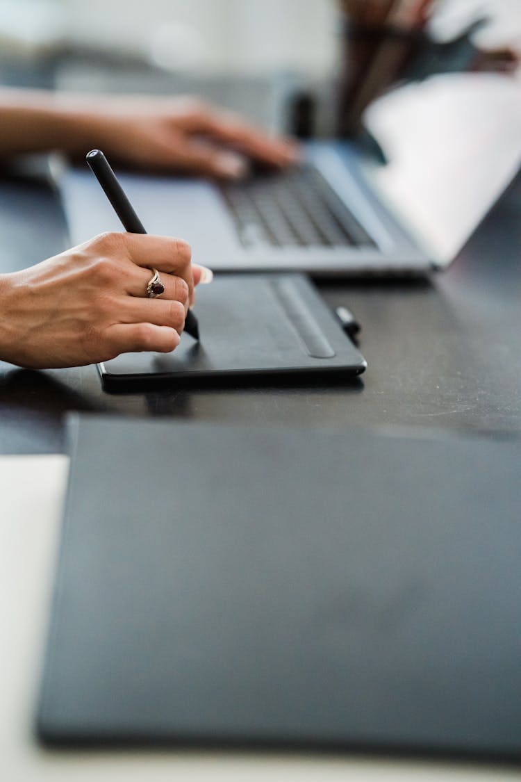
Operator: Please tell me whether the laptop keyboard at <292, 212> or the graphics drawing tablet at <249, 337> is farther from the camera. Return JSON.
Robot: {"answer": "laptop keyboard"}
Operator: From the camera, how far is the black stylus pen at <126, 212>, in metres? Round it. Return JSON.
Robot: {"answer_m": 0.80}
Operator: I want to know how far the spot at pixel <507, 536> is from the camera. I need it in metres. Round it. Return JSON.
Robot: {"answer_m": 0.64}
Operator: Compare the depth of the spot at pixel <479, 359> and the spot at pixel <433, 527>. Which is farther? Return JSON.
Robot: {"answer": "spot at pixel <479, 359>"}
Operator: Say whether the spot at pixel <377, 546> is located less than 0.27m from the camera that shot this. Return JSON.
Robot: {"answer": false}
